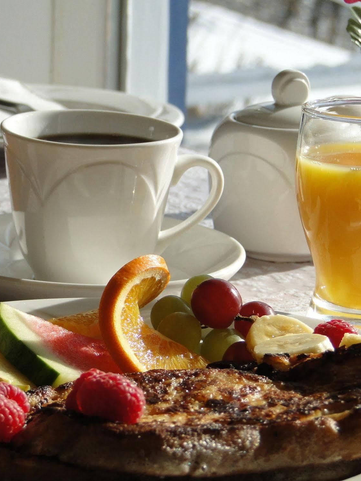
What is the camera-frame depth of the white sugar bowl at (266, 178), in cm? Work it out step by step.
Edge pixels: (281, 70), (282, 261)
Real size across the line of sight ≈ 9.0 cm
Size in the image = √((282 - 281)² + (261 - 70)²) = 191 px
Focal length ≈ 2020 px
Distance from the camera = focal length × real size / size in the image = 2020 × 9.0 / 191 = 95.2 cm
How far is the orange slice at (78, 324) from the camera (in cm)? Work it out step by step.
Edge pixels: (48, 320), (98, 312)
Real size across the line of sight ≈ 2.1 cm
Size in the image = √((98 - 48)² + (320 - 312)²) = 51 px
Distance from the camera = focal length × real size / size in the image = 2020 × 2.1 / 51 = 83.2 cm
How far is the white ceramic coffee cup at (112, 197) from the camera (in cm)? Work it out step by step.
Edge pixels: (9, 190), (223, 190)
Real size across the line of sight ≈ 9.6 cm
Size in the image = 223 - 9 = 214 px
Distance from the camera = focal length × real size / size in the image = 2020 × 9.6 / 214 = 90.6 cm
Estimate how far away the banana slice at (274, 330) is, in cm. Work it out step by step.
Edge pixels: (247, 348), (312, 328)
Real size across the line of sight ≈ 2.8 cm
Size in the image = √((312 - 247)² + (348 - 328)²) = 68 px
Distance from the camera = focal length × real size / size in the image = 2020 × 2.8 / 68 = 83.2 cm
